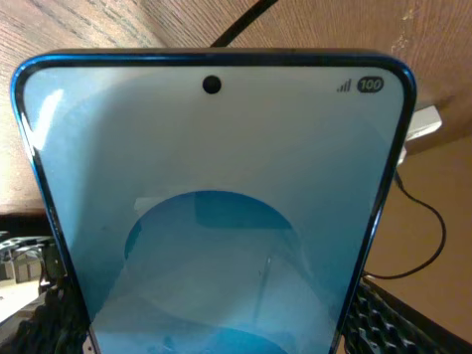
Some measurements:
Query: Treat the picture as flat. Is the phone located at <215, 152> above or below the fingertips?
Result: above
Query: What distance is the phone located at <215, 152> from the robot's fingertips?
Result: 4.8 cm
